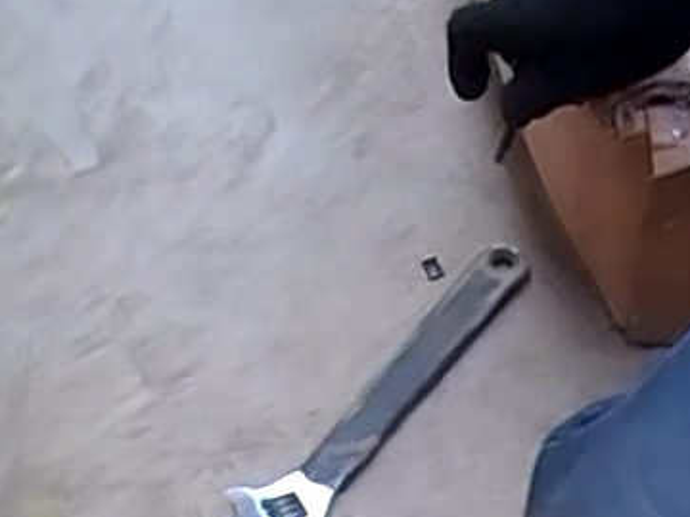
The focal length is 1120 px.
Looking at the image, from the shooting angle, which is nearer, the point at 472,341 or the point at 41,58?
the point at 472,341

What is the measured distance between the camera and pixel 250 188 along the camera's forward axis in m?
0.81

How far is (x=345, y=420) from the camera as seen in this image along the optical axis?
678mm

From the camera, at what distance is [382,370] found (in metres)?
0.70

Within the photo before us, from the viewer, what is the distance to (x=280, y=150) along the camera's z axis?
32.65 inches

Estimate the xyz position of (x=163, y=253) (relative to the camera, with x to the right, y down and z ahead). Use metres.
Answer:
(-0.124, -0.003, 0.765)

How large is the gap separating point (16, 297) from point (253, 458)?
0.21 m

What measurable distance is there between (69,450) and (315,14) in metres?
0.42

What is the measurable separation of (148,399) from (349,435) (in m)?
0.13

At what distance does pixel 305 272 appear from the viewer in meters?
0.76

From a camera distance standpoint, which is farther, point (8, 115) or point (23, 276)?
point (8, 115)

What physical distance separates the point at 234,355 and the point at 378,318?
0.315 ft

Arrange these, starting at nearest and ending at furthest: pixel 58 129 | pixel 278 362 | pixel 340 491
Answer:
pixel 340 491, pixel 278 362, pixel 58 129

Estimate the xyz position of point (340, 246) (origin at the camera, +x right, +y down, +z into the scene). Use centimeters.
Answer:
(-0.3, -0.8, 76.8)

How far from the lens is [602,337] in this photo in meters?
0.71

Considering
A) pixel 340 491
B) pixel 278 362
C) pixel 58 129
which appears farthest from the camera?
pixel 58 129

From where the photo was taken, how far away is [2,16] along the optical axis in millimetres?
955

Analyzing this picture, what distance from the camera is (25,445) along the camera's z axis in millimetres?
689

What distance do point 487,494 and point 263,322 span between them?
18.7 cm

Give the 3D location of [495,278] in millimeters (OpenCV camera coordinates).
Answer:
(98, 13, 727)

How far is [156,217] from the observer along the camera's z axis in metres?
0.79

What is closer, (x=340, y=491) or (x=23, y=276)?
(x=340, y=491)

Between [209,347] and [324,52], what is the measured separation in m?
0.28
